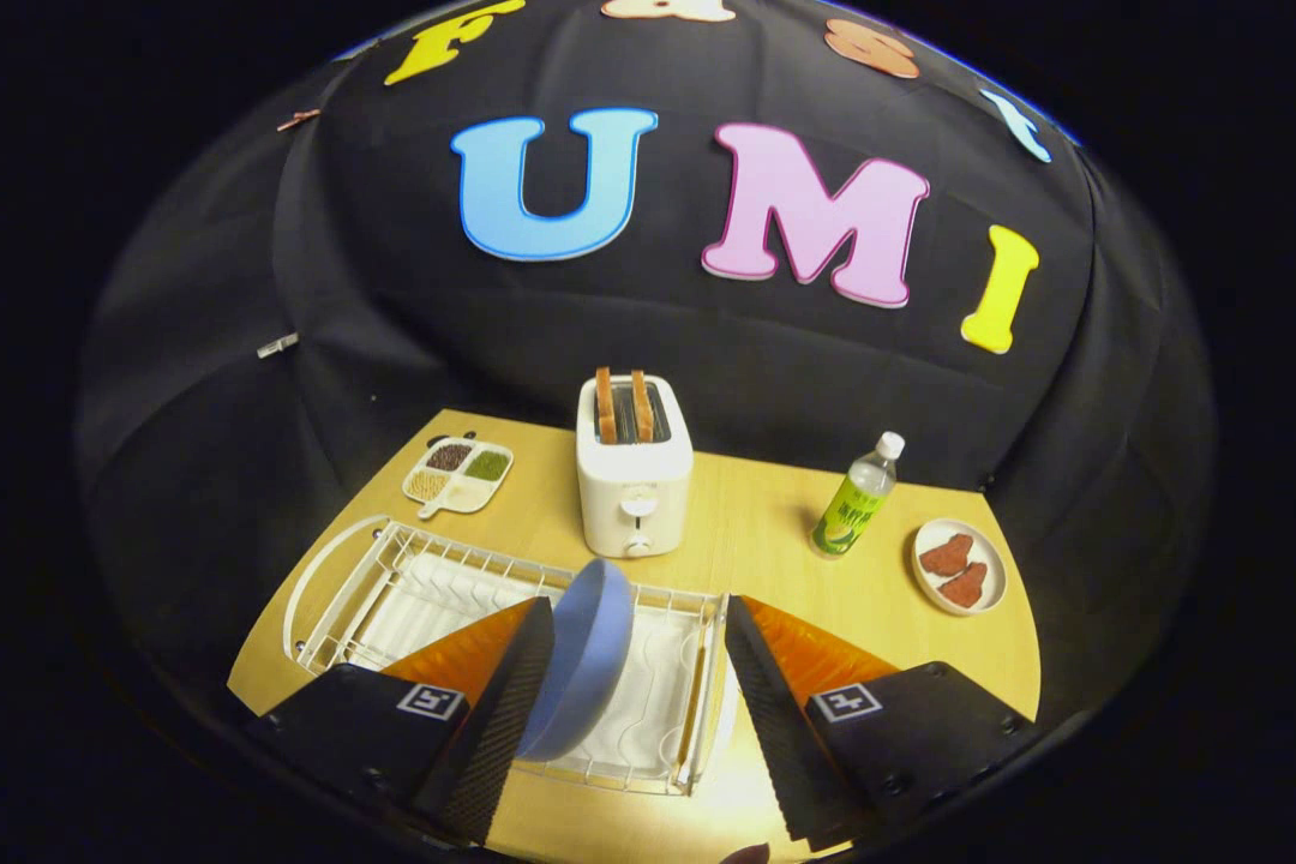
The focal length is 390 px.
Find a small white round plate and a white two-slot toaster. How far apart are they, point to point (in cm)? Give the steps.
Small white round plate: pixel (959, 567), depth ≈ 43.5 cm
White two-slot toaster: pixel (634, 480), depth ≈ 38.7 cm
Gap across the image ≈ 51.6 cm
Depth gap = 43.5 - 38.7 = 4.8 cm
Total distance = √(gap across the image² + depth gap²) = √(51.6² + 4.8²) = 51.8 cm
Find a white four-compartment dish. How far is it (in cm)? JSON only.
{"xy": [456, 475], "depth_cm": 55.8}
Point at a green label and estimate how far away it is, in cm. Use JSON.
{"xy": [853, 502], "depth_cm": 42.1}
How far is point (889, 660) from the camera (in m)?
0.343
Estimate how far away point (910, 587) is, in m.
0.433
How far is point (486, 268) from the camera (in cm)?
54.5
